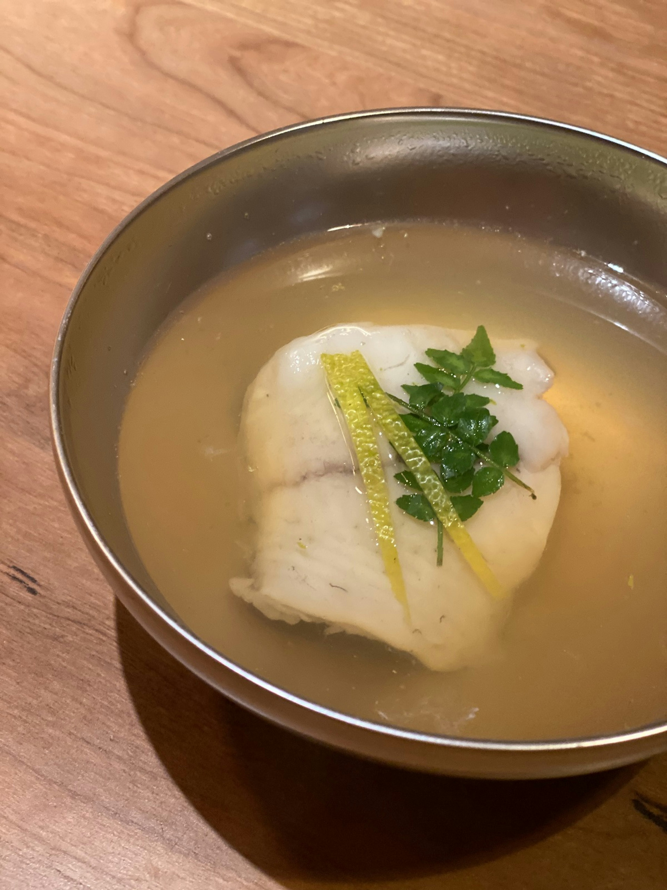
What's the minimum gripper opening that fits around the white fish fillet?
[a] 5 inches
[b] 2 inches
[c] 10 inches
b

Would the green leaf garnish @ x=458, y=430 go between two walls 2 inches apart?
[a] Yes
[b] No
a

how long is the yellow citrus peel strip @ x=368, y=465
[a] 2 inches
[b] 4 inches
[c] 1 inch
a

